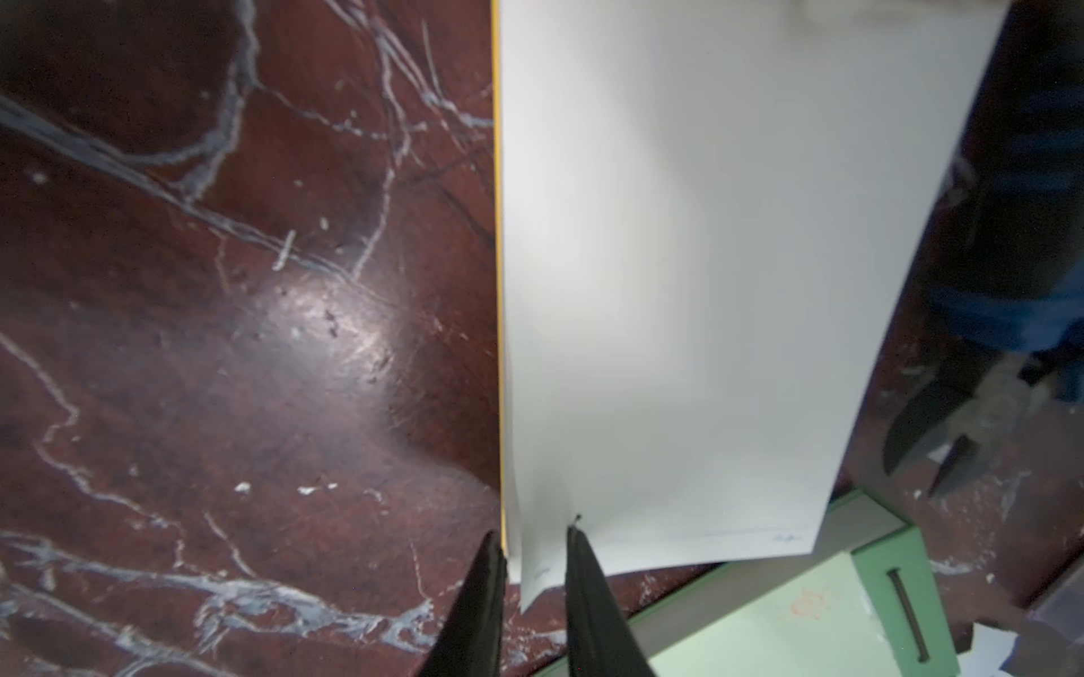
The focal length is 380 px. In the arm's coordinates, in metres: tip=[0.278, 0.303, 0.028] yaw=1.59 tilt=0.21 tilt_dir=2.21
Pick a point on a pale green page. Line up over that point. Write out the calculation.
Pale green page: pixel (807, 631)
Spot straight below the gripper: (527, 509)
Gap right in the image ≈ 0.094 m
Gap up in the image ≈ -0.051 m
Image right, in the arm's axes = (cos(yaw), sin(yaw)) = (cos(1.59), sin(1.59)) = (-0.019, 1.000)
Image up, in the arm's axes = (-sin(yaw), cos(yaw)) = (-1.000, -0.019)
Move = gap right × image right + gap up × image up = 0.094 × (-0.019, 1.000) + (-0.051) × (-1.000, -0.019) = (0.049, 0.095) m
Target = tip + move = (0.278, 0.303) + (0.049, 0.095) = (0.327, 0.398) m
Distance to move = √(0.049² + 0.095²) = 0.107 m
Lined up before the move (within 0.02 m)? 0.107 ≥ 0.02, so no
